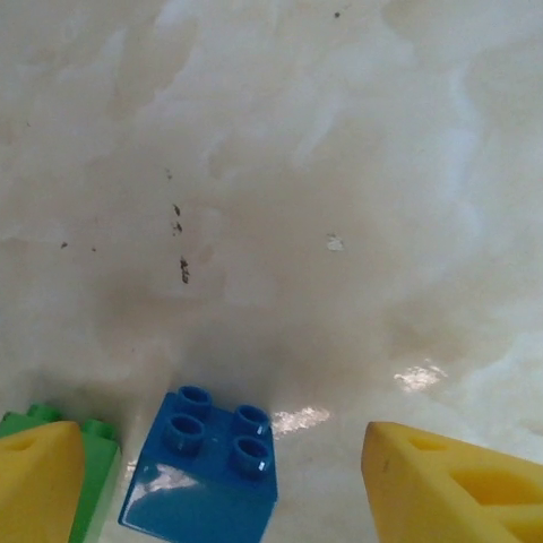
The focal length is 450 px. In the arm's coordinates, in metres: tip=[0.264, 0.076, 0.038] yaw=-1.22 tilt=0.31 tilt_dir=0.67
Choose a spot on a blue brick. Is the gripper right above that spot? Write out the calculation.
Blue brick: at (204, 464)
Going straight down, the gripper lands at: (233, 384)
Error right in the image: about -0.006 m
Error up in the image: about -0.010 m
Image right, in the arm's axes = (cos(yaw), sin(yaw)) = (cos(-1.22), sin(-1.22)) = (0.344, -0.939)
Image up, in the arm's axes = (-sin(yaw), cos(yaw)) = (0.939, 0.344)
Move = error right * image right + error up * image up = -0.006 * (0.344, -0.939) + (-0.010) * (0.939, 0.344) = (-0.011, 0.002) m
Target = tip + move = (0.264, 0.076) + (-0.011, 0.002) = (0.253, 0.078) m
Distance to move = sqrt((-0.011)^2 + 0.002^2) = 0.011 m
Lined up (within 0.02 m)? 0.011 < 0.02, so yes
